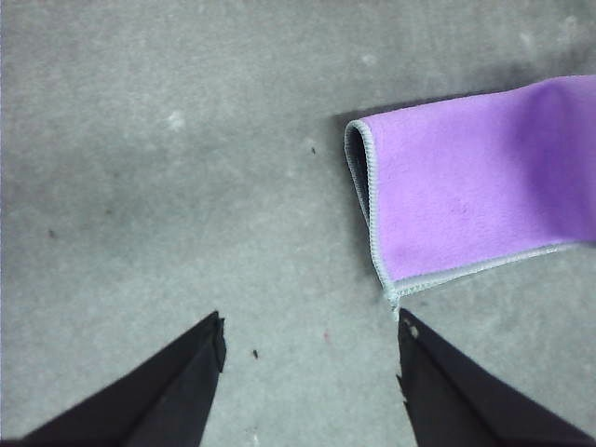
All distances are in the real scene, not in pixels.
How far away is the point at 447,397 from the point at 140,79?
22.1 cm

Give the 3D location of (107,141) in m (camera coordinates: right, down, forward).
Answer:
(-0.108, -0.044, 0.227)

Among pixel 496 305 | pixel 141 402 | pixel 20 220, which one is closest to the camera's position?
pixel 141 402

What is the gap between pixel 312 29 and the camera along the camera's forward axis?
0.264 meters

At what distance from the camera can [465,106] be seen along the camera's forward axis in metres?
0.274

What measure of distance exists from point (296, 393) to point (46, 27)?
0.795ft

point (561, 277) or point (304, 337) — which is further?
point (561, 277)

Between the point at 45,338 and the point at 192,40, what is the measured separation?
0.177m

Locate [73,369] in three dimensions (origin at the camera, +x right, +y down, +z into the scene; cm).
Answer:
(-12.1, 7.5, 21.7)

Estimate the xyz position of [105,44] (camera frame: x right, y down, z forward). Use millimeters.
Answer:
(-110, -96, 228)

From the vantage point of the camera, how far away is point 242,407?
242mm

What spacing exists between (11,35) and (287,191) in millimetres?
163

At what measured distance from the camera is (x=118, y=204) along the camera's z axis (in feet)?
0.745

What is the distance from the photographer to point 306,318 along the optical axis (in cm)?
25.5

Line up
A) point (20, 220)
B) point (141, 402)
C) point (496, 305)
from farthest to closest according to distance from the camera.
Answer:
point (496, 305), point (20, 220), point (141, 402)

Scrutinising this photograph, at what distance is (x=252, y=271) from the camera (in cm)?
24.7

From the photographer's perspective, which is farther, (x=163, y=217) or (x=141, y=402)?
(x=163, y=217)

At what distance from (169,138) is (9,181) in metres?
0.080

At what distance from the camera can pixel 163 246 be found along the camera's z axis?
0.233m

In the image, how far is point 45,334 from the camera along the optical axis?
21.4 cm

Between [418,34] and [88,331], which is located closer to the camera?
[88,331]

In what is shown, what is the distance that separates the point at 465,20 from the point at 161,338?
11.25 inches

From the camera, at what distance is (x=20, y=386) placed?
0.210m
